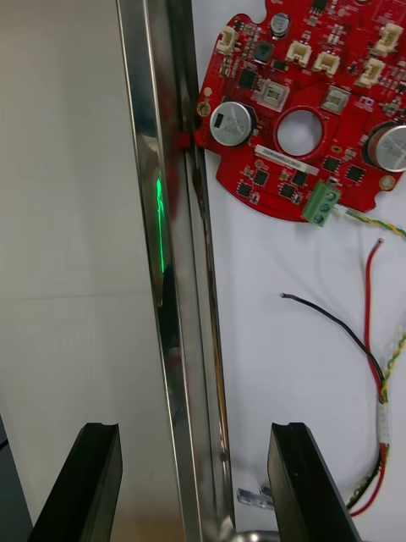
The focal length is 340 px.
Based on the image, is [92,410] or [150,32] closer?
[150,32]

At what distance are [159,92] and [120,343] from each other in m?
0.131

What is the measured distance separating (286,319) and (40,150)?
152 millimetres

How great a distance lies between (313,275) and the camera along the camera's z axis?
0.524 ft

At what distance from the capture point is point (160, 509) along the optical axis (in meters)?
0.221

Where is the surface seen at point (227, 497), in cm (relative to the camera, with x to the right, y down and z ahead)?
(1.9, 13.7, 20.0)

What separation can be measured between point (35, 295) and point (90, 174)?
8.0 cm

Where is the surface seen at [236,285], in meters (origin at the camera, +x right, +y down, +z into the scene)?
(0.020, 0.008, 0.168)

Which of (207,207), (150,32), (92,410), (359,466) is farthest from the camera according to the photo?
(92,410)

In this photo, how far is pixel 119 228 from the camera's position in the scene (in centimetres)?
17.3

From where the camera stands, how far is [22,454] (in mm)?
229

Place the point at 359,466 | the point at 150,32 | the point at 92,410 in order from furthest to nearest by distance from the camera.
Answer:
the point at 92,410
the point at 359,466
the point at 150,32

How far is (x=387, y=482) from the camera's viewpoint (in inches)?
7.13

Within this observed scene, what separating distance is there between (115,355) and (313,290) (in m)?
0.116

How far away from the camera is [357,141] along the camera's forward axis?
134 mm

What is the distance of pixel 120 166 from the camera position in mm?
165

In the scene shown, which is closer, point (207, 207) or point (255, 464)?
point (207, 207)

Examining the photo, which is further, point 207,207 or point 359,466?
point 359,466

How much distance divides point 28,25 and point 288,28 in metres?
0.120

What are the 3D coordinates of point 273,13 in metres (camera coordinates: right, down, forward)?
(0.029, -0.097, 0.124)

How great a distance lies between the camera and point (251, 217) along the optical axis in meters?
0.158

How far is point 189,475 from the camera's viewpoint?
6.57 inches

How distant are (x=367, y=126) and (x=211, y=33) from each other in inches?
2.95
